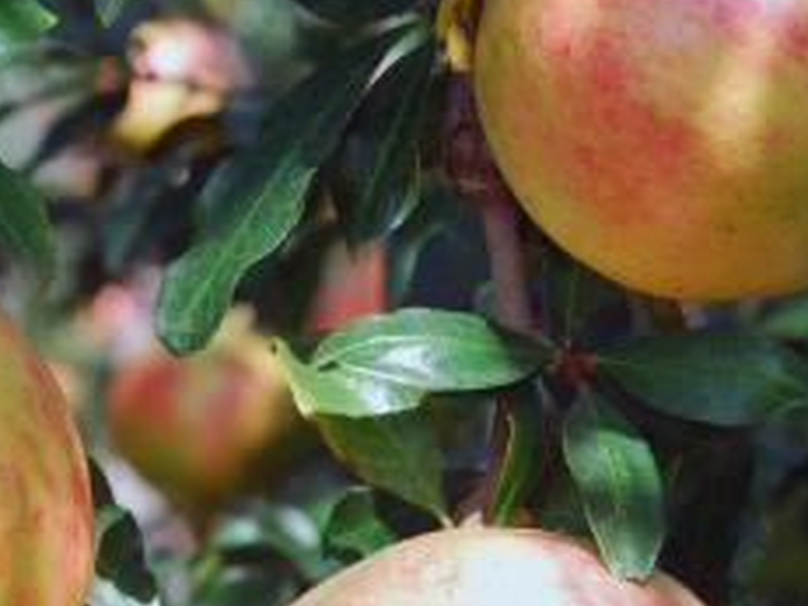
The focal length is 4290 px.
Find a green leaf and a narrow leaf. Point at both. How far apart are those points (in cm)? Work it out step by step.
Green leaf: at (264, 194), depth ≈ 72.9 cm
Narrow leaf: at (617, 485), depth ≈ 67.9 cm
Difference across the image ≈ 7.4 cm
Depth difference = 72.9 − 67.9 = 5.0 cm
Distance = √(difference across the image² + depth difference²) = √(7.4² + 5.0²) = 8.9 cm
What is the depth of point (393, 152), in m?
0.736
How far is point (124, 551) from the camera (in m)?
0.761
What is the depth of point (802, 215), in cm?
66.8
